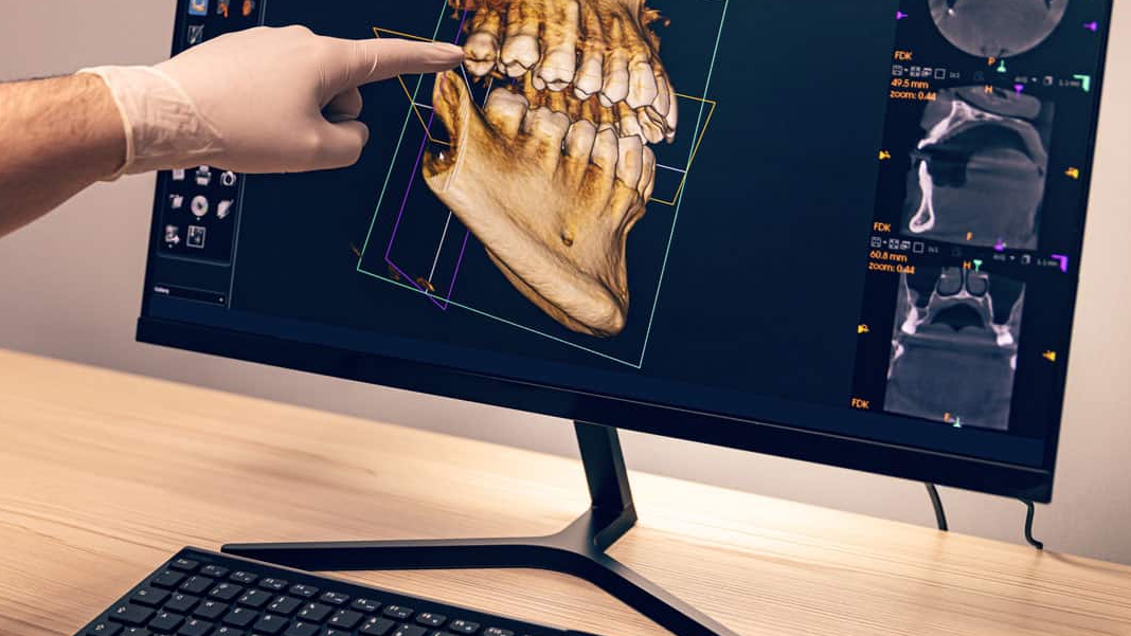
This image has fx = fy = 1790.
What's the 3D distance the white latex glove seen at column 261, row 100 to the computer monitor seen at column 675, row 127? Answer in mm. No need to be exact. 227
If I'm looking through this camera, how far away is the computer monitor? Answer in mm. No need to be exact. 977
